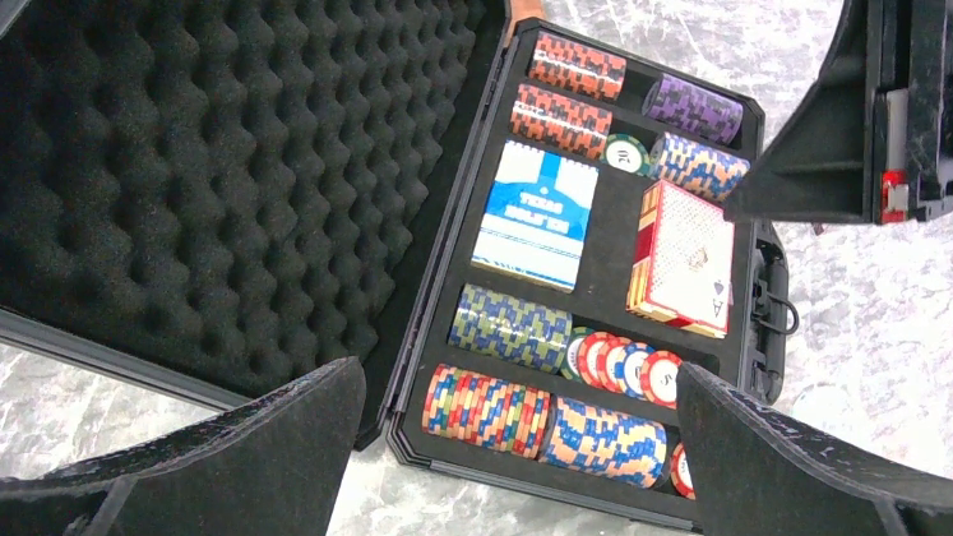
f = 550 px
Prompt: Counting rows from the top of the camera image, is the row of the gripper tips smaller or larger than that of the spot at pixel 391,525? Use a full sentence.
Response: The row number is smaller for the gripper tips.

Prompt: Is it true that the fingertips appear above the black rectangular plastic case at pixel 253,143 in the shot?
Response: No.

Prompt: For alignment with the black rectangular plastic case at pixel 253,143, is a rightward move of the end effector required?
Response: No

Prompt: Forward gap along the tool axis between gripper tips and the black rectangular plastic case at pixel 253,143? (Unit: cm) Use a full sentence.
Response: Along the tool axis, the black rectangular plastic case at pixel 253,143 sits beyond the tool tip by 12.6 cm.

